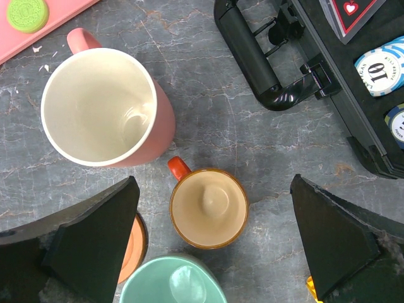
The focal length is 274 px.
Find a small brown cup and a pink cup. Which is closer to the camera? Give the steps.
Small brown cup: pixel (208, 207), depth: about 27.0 cm
Pink cup: pixel (102, 107), depth: about 24.0 cm
Depths: 24.0 < 27.0
Closer: pink cup
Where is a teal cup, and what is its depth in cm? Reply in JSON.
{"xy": [172, 280], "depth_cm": 26.9}
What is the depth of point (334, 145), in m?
0.271
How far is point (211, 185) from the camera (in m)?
0.266
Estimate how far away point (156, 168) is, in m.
0.282
